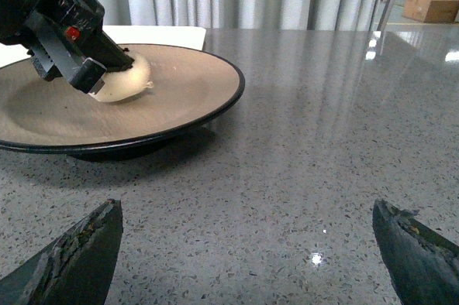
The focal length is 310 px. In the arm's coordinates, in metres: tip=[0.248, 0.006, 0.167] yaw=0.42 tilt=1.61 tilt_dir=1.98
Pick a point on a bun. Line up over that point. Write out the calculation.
Bun: pixel (126, 82)
Spot straight below the gripper: below the picture
Error right in the picture ≈ -0.087 m
Error up in the picture ≈ 0.189 m
Picture right, in the arm's axes = (cos(yaw), sin(yaw)) = (cos(0.42), sin(0.42)) = (0.913, 0.408)
Picture up, in the arm's axes = (-sin(yaw), cos(yaw)) = (-0.408, 0.913)
Move = error right × picture right + error up × picture up = -0.087 × (0.913, 0.408) + 0.189 × (-0.408, 0.913) = (-0.157, 0.137) m
Goal = tip + move = (0.248, 0.006) + (-0.157, 0.137) = (0.091, 0.143) m
Length of the move = √((-0.157)² + 0.137²) = 0.208 m
Lined up before moving (within 0.02 m)? 0.208 ≥ 0.02, so no
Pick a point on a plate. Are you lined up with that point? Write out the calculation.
Plate: pixel (193, 75)
Spot straight below the gripper: below the picture
Error right in the picture ≈ -0.031 m
Error up in the picture ≈ 0.233 m
Picture right, in the arm's axes = (cos(yaw), sin(yaw)) = (cos(0.42), sin(0.42)) = (0.913, 0.408)
Picture up, in the arm's axes = (-sin(yaw), cos(yaw)) = (-0.408, 0.913)
Move = error right × picture right + error up × picture up = -0.031 × (0.913, 0.408) + 0.233 × (-0.408, 0.913) = (-0.123, 0.200) m
Goal = tip + move = (0.248, 0.006) + (-0.123, 0.200) = (0.125, 0.206) m
Length of the move = √((-0.123)² + 0.200²) = 0.235 m
Lined up (within 0.02 m)? 0.235 ≥ 0.02, so no
